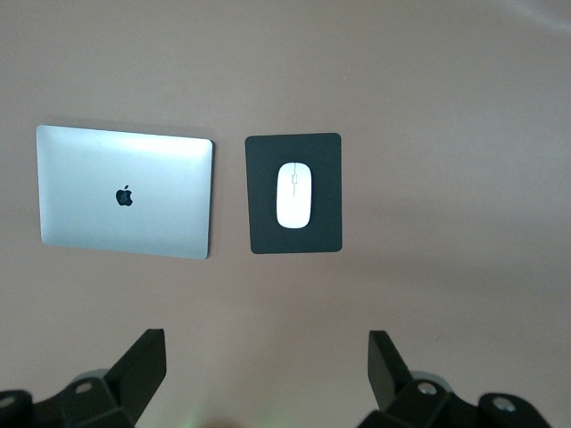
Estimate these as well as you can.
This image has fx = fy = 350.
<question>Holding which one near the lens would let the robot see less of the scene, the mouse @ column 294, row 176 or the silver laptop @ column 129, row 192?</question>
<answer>the silver laptop</answer>
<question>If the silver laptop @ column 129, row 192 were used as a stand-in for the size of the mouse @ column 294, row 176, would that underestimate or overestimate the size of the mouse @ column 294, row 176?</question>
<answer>overestimate</answer>
